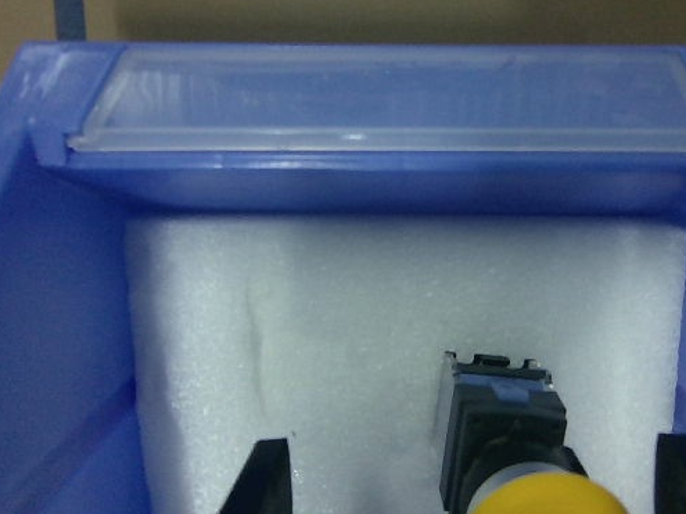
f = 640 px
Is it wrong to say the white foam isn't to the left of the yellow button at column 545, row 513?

yes

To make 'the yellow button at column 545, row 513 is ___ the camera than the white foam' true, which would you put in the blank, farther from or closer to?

closer to

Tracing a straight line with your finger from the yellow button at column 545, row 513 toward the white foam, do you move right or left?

left

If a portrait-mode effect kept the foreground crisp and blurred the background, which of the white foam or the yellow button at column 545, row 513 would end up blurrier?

the white foam

